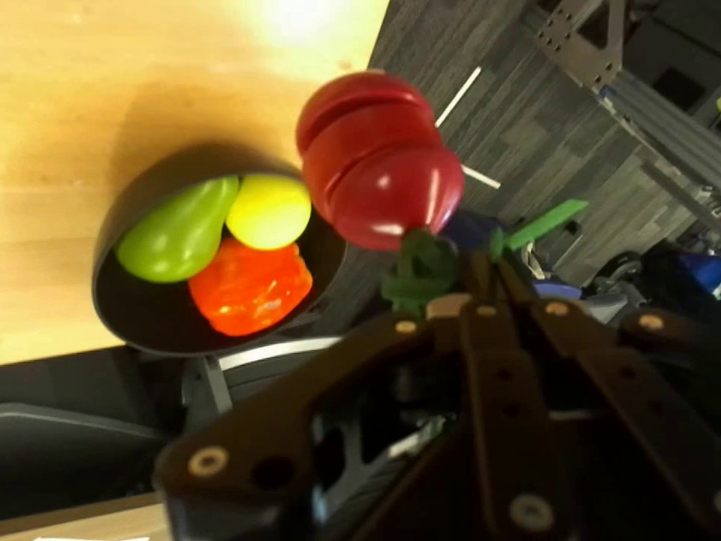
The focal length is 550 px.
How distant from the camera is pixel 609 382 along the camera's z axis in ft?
0.30

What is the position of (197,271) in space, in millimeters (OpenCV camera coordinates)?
(-107, 1, 373)

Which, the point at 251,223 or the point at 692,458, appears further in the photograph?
the point at 251,223

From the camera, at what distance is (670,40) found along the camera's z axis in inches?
57.41

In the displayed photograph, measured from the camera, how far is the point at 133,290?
0.41 meters

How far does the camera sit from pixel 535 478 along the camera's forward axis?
71 mm

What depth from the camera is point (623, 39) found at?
1.41m

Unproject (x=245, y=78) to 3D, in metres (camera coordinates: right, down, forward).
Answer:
(-0.072, -0.121, 0.355)

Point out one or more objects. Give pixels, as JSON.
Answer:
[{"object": "red radish", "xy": [380, 161]}]

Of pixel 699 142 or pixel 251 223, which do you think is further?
pixel 699 142

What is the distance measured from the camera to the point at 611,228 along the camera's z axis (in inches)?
104.01

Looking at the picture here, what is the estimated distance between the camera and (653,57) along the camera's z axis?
4.840 feet

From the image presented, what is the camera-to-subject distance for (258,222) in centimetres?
36.8

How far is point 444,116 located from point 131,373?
1165mm

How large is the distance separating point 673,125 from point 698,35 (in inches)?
10.81

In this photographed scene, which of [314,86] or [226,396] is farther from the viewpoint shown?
[226,396]

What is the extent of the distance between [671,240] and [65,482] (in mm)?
2862

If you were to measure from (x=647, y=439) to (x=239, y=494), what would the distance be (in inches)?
2.34
